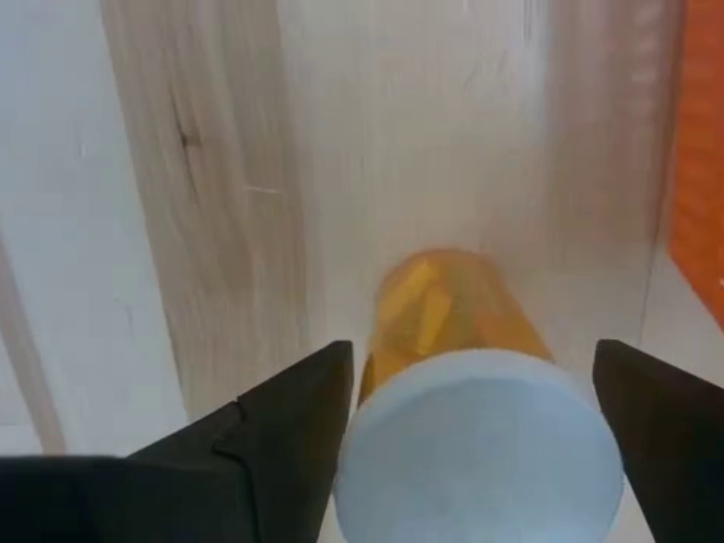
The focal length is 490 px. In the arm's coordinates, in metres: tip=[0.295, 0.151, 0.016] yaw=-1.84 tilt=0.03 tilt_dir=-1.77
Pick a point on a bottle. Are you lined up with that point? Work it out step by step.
Bottle: pixel (463, 395)
Where the gripper would land: (476, 356)
Error right in the image ≈ -0.007 m
Error up in the image ≈ 0.016 m (measured parallel to the ground, though from here the point appears below the landing spot)
Image right, in the arm's axes = (cos(yaw), sin(yaw)) = (cos(-1.84), sin(-1.84)) = (-0.266, -0.964)
Image up, in the arm's axes = (-sin(yaw), cos(yaw)) = (0.964, -0.266)
Move = error right × image right + error up × image up = -0.007 × (-0.266, -0.964) + 0.016 × (0.964, -0.266) = (0.017, 0.002) m
New position = tip + move = (0.295, 0.151) + (0.017, 0.002) = (0.312, 0.153) m
Length of the move = √(0.017² + 0.002²) = 0.017 m
Lined up (within 0.02 m)? 0.017 < 0.02, so yes
